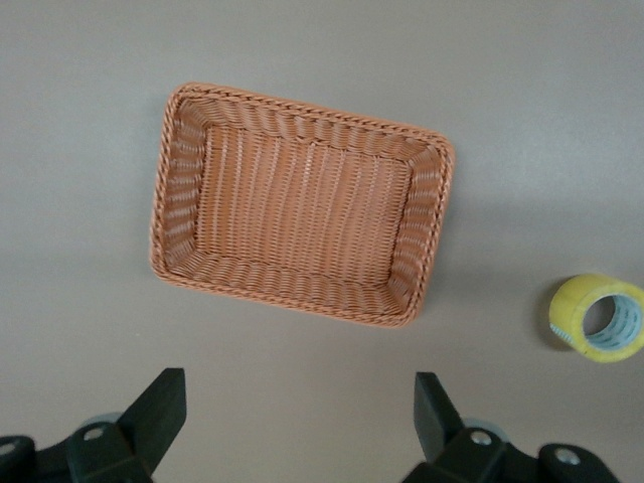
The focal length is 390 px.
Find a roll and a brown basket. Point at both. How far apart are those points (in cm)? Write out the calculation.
Roll: at (566, 314), depth ≈ 51.9 cm
Brown basket: at (181, 201), depth ≈ 50.5 cm
Difference across the image ≈ 53.1 cm
Depth difference = 51.9 - 50.5 = 1.4 cm
Distance = sqrt(difference across the image^2 + depth difference^2) = sqrt(53.1^2 + 1.4^2) = 53.1 cm
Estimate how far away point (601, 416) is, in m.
0.582
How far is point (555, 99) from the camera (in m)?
0.507
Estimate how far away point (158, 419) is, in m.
0.128
